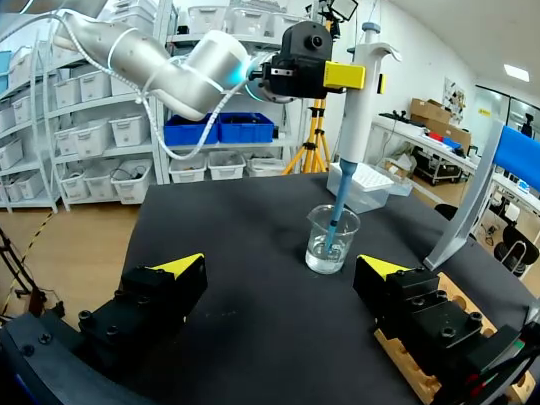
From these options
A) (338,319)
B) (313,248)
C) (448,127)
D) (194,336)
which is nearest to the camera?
(194,336)

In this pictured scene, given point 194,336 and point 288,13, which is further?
point 288,13

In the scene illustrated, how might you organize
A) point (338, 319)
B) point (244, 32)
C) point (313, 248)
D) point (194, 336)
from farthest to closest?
1. point (244, 32)
2. point (313, 248)
3. point (338, 319)
4. point (194, 336)

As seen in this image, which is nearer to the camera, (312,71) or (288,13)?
(312,71)

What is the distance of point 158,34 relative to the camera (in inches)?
38.15

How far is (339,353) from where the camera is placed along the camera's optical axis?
181mm

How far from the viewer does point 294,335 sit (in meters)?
0.204

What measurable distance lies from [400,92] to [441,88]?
1362mm

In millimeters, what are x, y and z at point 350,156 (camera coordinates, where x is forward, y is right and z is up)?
(197, 80, 45)

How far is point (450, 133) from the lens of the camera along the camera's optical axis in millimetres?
2028

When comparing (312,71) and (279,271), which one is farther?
(279,271)

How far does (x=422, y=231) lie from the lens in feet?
1.194

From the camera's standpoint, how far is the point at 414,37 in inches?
74.10

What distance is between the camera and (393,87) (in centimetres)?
227.5

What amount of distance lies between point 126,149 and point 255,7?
5.801 feet

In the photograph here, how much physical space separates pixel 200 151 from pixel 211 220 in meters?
1.658

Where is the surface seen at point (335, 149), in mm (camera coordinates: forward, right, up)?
(2506, 823, 661)

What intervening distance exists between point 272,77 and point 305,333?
29.6cm

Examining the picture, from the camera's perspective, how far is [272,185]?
0.509 m

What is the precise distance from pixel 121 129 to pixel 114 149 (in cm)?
17.0

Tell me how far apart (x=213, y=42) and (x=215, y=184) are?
319mm

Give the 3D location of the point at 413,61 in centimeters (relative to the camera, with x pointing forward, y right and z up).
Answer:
(211.0, 218.2, 210.9)

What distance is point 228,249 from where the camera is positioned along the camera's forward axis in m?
0.321
